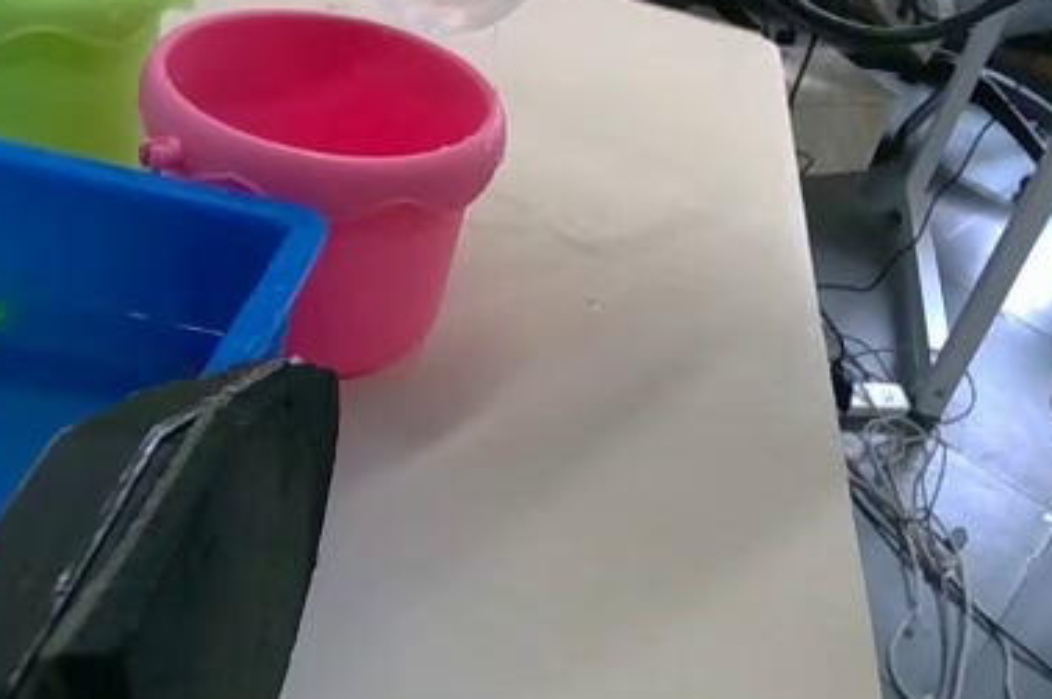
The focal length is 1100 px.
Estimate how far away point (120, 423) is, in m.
0.075
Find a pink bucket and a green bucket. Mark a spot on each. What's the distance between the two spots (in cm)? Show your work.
Pink bucket: pixel (328, 112), depth ≈ 38.0 cm
Green bucket: pixel (1, 1), depth ≈ 32.3 cm
Difference in the image plane ≈ 8.3 cm
Depth difference = 38.0 − 32.3 = 5.7 cm
Total distance = √(difference in the image plane² + depth difference²) = √(8.3² + 5.7²) = 10.1 cm
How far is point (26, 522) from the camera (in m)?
0.065
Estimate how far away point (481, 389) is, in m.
0.377
